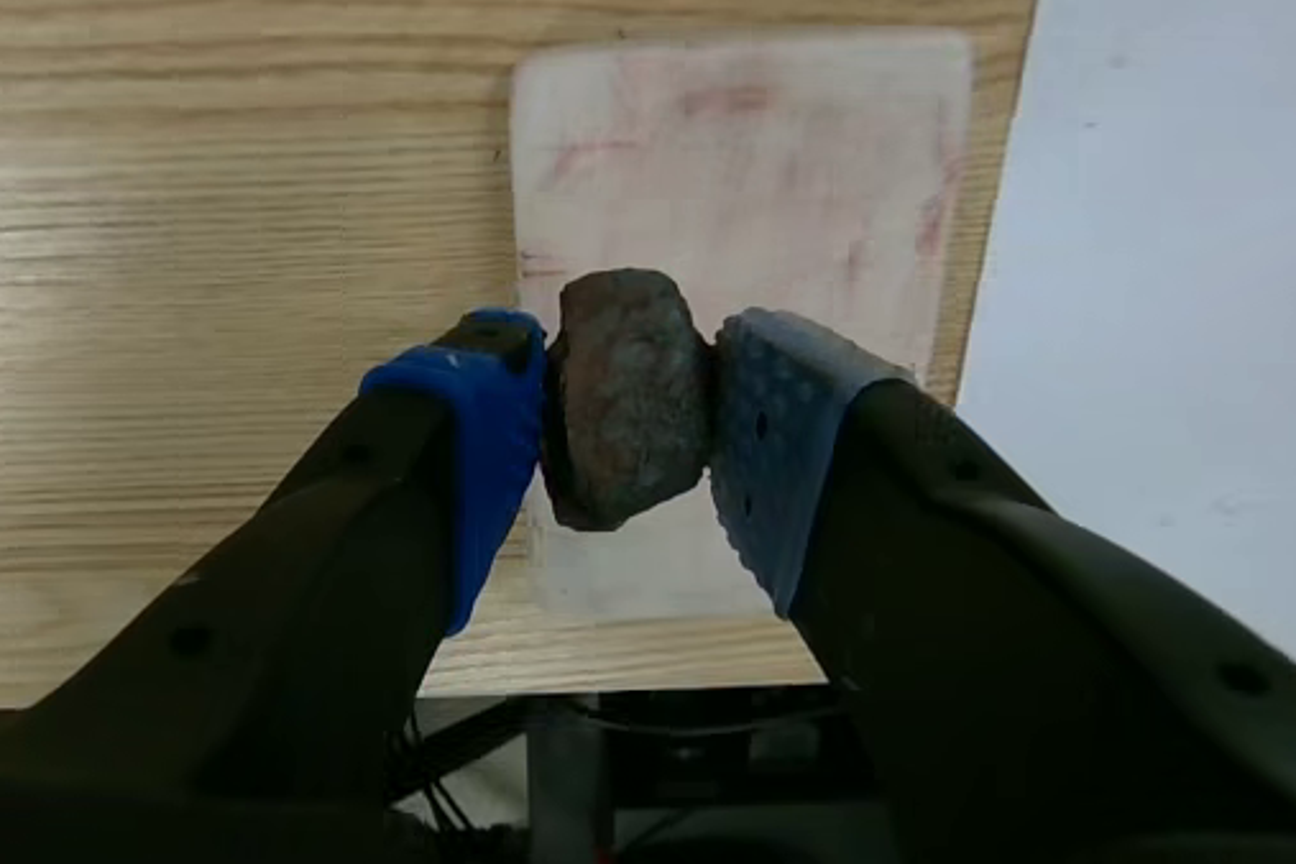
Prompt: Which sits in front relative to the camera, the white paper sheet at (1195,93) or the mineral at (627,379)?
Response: Should be the mineral.

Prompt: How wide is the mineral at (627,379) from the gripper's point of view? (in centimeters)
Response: Looks like 2.1 cm.

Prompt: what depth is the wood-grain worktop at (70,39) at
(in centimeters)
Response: It's roughly 13.9 cm from the lens.

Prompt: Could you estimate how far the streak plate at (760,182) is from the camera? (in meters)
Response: The streak plate at (760,182) sits about 0.139 m away.

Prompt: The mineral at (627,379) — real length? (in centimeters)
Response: I make the mineral at (627,379) about 3.3 cm.

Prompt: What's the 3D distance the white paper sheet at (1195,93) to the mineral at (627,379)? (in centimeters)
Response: I get 9.8 cm.

